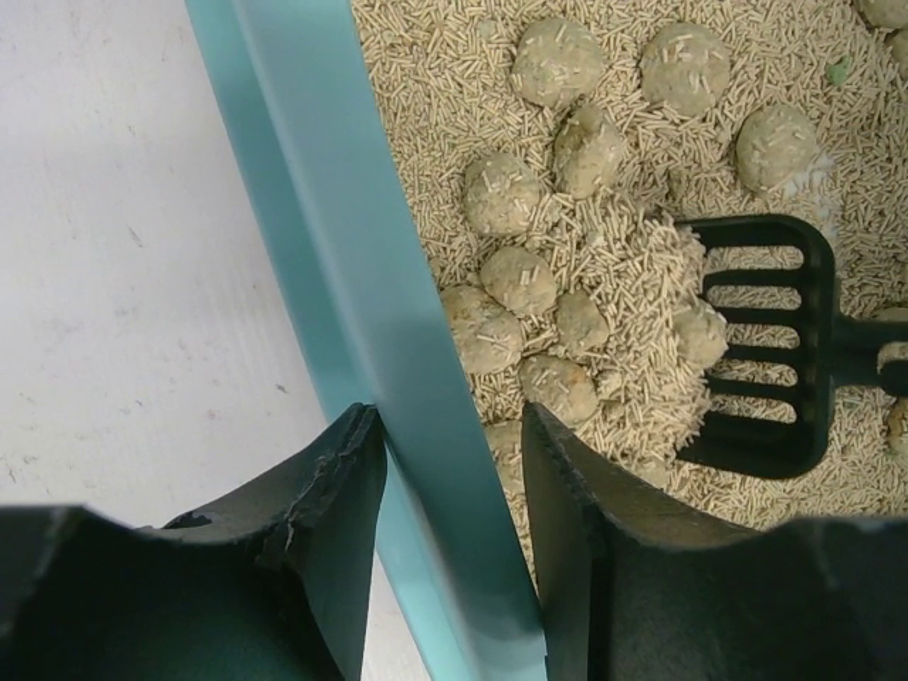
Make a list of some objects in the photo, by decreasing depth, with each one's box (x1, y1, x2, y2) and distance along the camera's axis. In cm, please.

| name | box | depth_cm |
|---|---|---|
| beige litter clump | [484, 420, 524, 495] | 23.4 |
| beige litter clump | [736, 105, 819, 192] | 23.1 |
| beige litter clump | [518, 355, 599, 426] | 23.1 |
| beige litter clump | [555, 292, 610, 353] | 23.0 |
| beige litter clump | [674, 298, 728, 372] | 22.7 |
| beige litter clump | [441, 285, 524, 375] | 22.6 |
| beige litter clump | [480, 247, 558, 316] | 22.5 |
| beige litter clump | [353, 0, 908, 528] | 22.1 |
| beige litter clump | [553, 104, 624, 199] | 22.0 |
| beige litter clump | [464, 153, 542, 237] | 22.0 |
| beige litter clump | [641, 23, 731, 116] | 21.8 |
| beige litter clump | [511, 17, 604, 109] | 21.0 |
| black slotted scoop | [678, 214, 908, 480] | 19.3 |

